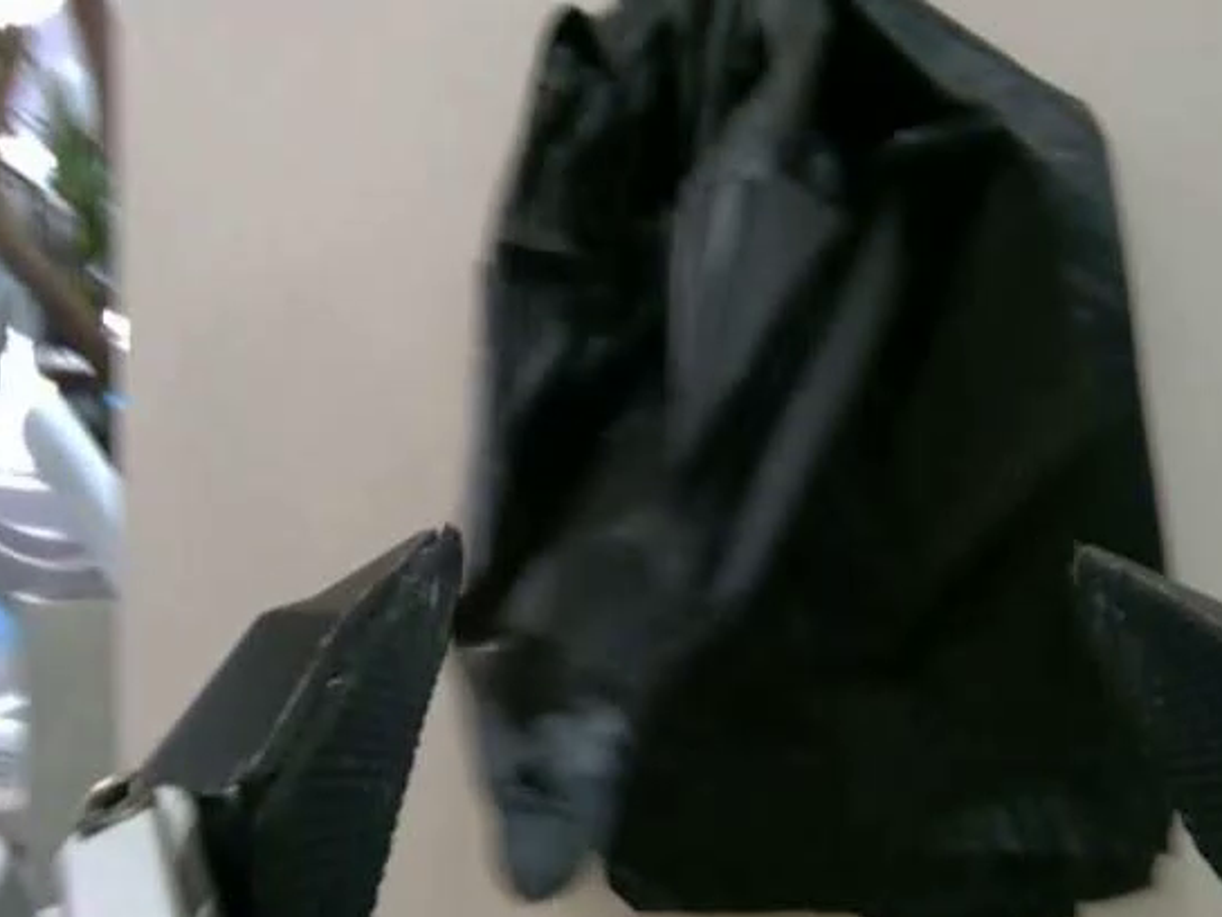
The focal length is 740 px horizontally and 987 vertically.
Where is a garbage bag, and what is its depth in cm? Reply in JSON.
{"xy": [809, 425], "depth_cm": 33.6}
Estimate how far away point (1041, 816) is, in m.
0.324
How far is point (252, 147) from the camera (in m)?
0.563
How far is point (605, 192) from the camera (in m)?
0.388
